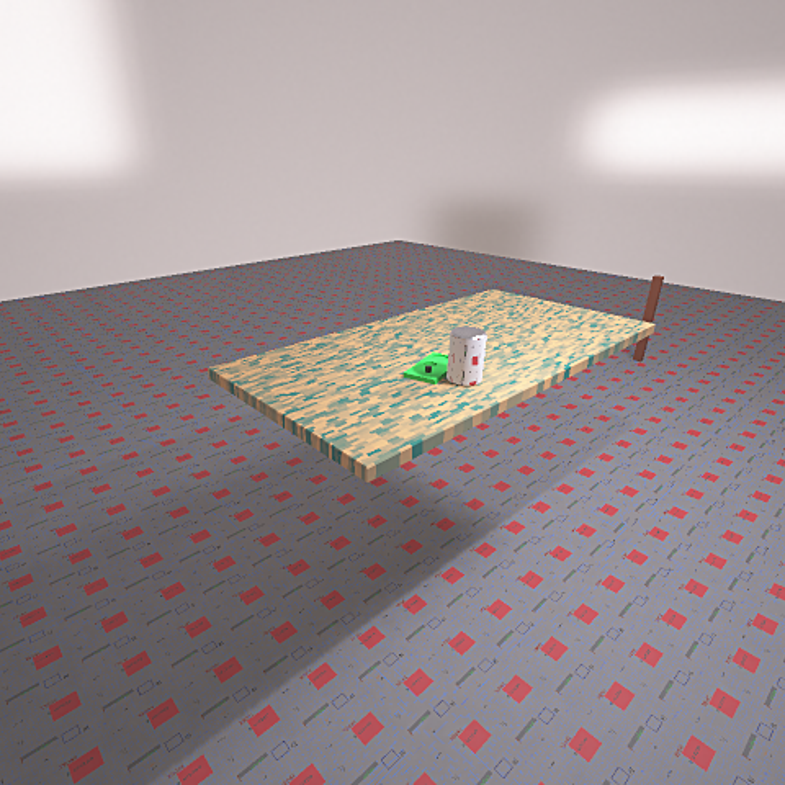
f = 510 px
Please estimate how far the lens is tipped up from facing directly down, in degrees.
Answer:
65 degrees.
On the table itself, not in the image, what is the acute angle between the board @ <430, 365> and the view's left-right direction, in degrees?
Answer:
61 degrees.
